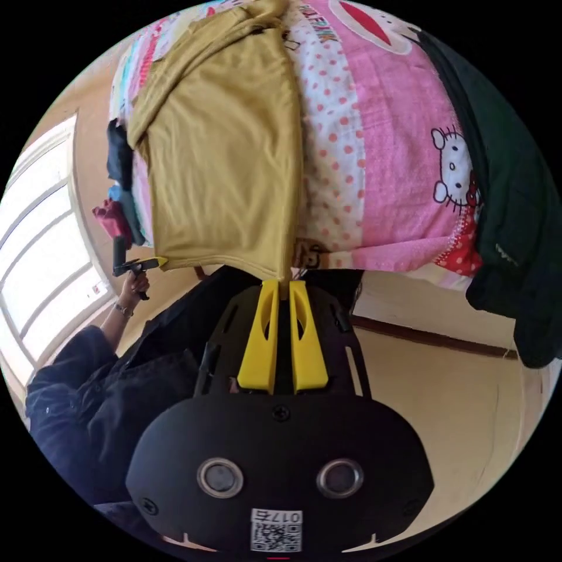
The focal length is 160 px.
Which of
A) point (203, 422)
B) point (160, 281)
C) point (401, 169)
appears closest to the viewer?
point (203, 422)

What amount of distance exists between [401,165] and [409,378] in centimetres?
83.7

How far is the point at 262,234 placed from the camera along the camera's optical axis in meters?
0.19

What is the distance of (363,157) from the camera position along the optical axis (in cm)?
10.2

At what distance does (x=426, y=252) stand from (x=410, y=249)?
18 millimetres

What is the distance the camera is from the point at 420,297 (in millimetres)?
574

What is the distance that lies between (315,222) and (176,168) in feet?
0.86

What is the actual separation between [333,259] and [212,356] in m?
0.15

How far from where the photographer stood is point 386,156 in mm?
92

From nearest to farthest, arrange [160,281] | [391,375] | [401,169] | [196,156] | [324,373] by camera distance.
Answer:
[324,373]
[401,169]
[196,156]
[391,375]
[160,281]

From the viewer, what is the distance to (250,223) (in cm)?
18.9

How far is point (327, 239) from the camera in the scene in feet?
0.54

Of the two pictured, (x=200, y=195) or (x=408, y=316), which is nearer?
(x=200, y=195)

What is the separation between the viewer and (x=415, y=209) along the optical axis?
10.1 centimetres

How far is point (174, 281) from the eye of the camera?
127.3cm

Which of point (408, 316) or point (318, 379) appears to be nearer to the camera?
point (318, 379)

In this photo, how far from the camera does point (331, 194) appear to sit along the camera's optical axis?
0.14 meters

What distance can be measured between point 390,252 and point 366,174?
71mm

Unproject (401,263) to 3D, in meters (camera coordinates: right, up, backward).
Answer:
(0.105, 0.022, -0.122)

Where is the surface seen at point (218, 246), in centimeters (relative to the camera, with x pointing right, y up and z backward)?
(-10.0, 6.6, -24.2)

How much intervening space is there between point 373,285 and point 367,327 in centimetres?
24.9

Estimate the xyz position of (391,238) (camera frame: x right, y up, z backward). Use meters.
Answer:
(0.099, 0.045, -0.125)

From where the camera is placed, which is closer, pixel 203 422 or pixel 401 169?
pixel 203 422
